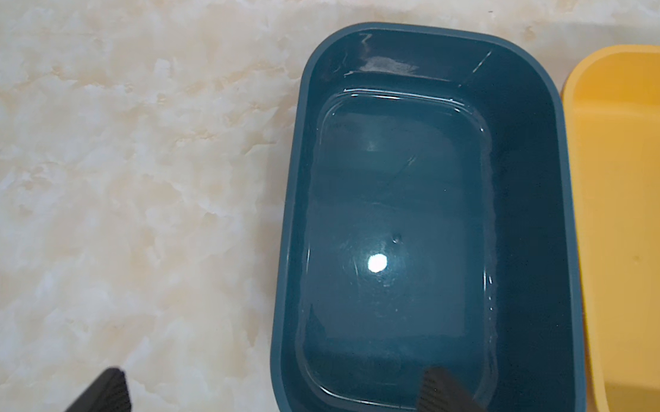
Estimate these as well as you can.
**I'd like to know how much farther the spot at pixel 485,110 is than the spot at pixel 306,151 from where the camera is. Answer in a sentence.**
Seen from the camera, the spot at pixel 485,110 lies further off than the spot at pixel 306,151 by about 4.5 centimeters.

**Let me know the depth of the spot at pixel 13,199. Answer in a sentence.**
In this image, the depth of the spot at pixel 13,199 is roughly 27.2 centimeters.

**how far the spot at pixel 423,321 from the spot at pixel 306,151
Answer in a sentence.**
The spot at pixel 423,321 and the spot at pixel 306,151 sit about 13.5 centimeters from each other.

